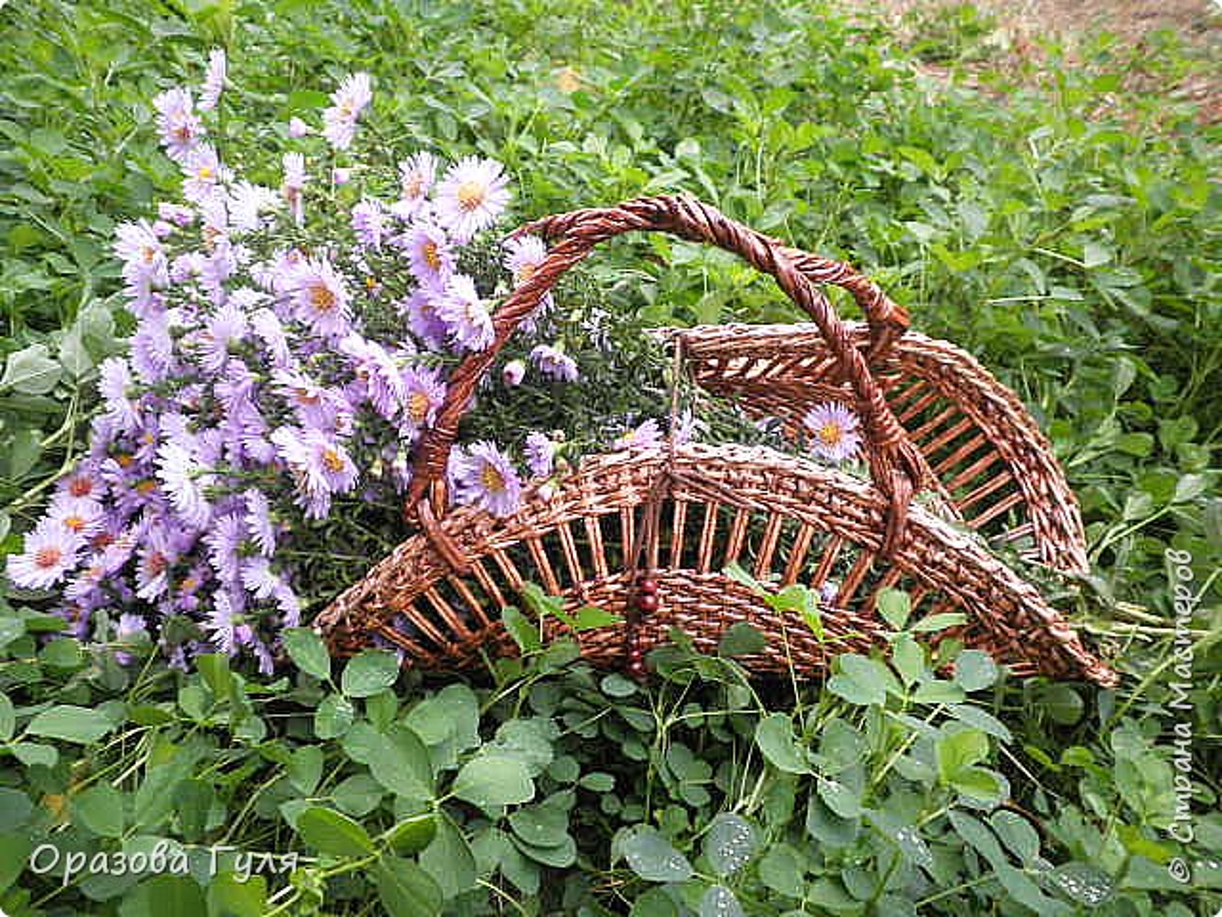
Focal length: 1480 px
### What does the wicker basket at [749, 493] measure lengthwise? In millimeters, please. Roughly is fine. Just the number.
351

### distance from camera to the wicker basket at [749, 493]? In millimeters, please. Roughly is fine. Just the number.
678

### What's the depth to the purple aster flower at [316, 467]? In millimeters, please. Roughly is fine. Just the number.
645

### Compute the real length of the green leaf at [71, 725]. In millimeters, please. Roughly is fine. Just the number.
35

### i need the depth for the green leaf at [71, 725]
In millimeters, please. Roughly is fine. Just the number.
615

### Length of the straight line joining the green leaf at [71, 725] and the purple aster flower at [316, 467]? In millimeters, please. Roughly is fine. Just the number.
146

